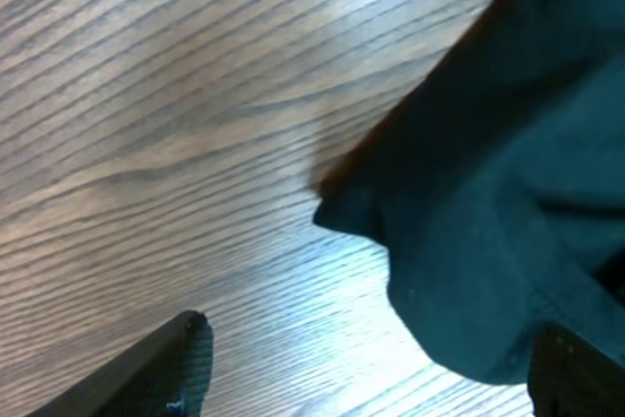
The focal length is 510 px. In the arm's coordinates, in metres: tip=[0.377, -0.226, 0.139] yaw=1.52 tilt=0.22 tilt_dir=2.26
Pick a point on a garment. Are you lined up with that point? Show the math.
Garment: pixel (564, 205)
Spot straight below the gripper: (321, 135)
Gap right in the image ≈ 0.096 m
Gap up in the image ≈ -0.019 m
Image right, in the arm's axes = (cos(yaw), sin(yaw)) = (cos(1.52), sin(1.52)) = (0.051, 0.999)
Image up, in the arm's axes = (-sin(yaw), cos(yaw)) = (-0.999, 0.051)
Move = gap right * image right + gap up * image up = 0.096 * (0.051, 0.999) + (-0.019) * (-0.999, 0.051) = (0.024, 0.095) m
Target = tip + move = (0.377, -0.226) + (0.024, 0.095) = (0.401, -0.131) m
Length of the move = sqrt(0.024^2 + 0.095^2) = 0.098 m
Lined up (within 0.02 m)? 0.098 >= 0.02, so no
